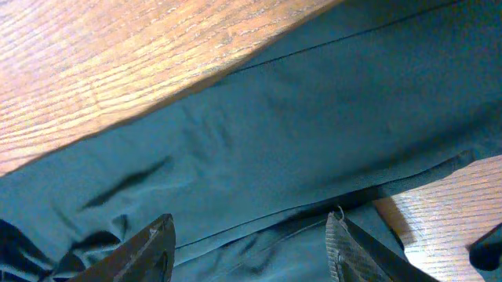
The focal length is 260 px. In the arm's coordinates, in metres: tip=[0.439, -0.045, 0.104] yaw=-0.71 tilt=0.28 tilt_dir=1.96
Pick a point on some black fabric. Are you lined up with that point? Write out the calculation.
Black fabric: pixel (349, 117)
Going straight down, the gripper lands at: (286, 142)
Gap right in the image ≈ 0.045 m
Gap up in the image ≈ 0.023 m
Image right, in the arm's axes = (cos(yaw), sin(yaw)) = (cos(-0.71), sin(-0.71)) = (0.758, -0.652)
Image up, in the arm's axes = (-sin(yaw), cos(yaw)) = (0.652, 0.758)
Move = gap right × image right + gap up × image up = 0.045 × (0.758, -0.652) + 0.023 × (0.652, 0.758) = (0.049, -0.012) m
Target = tip + move = (0.439, -0.045) + (0.049, -0.012) = (0.488, -0.057) m
Length of the move = √(0.049² + (-0.012)²) = 0.050 m
Lined up (within 0.02 m)? 0.050 ≥ 0.02, so no
